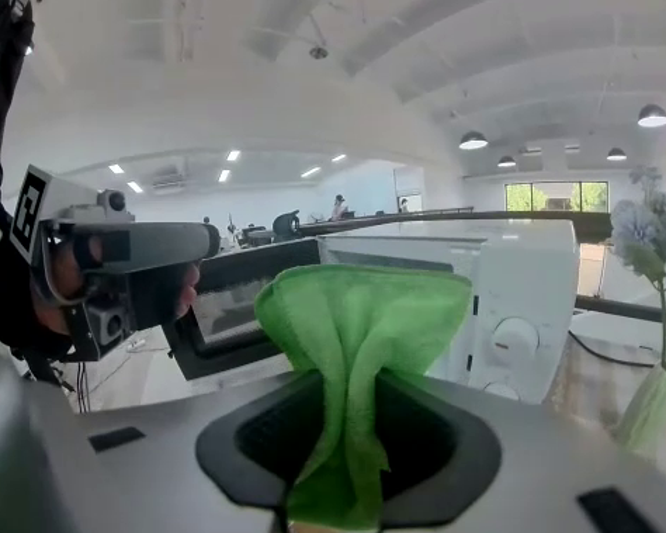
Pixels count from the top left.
1. Which is closer to where the photo was taken from, the point at 371,93 or the green cloth at pixel 358,334?
the green cloth at pixel 358,334
2. Please determine how far apart the green cloth at pixel 358,334 and the point at 371,93 are.
It comes to 424 centimetres.
3. How much more remote from the camera is the point at 187,139 than the point at 398,312?
Estimated 200 centimetres.
4. Depth to the point at 294,97, please.
The depth is 254 centimetres.
5. Distance between the point at 181,173 and the point at 398,312 please
It's about 463 centimetres.
6. How far is the point at 181,173 from where the picture was taken?
It's 333 centimetres away.
